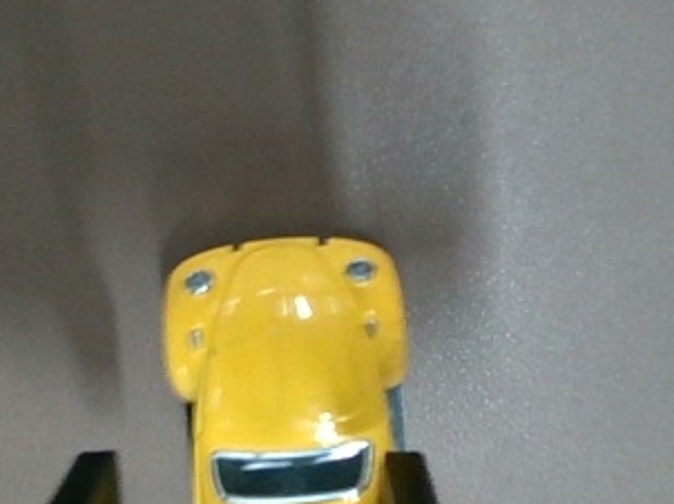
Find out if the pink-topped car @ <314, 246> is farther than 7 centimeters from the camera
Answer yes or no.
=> no pink-topped car in this image
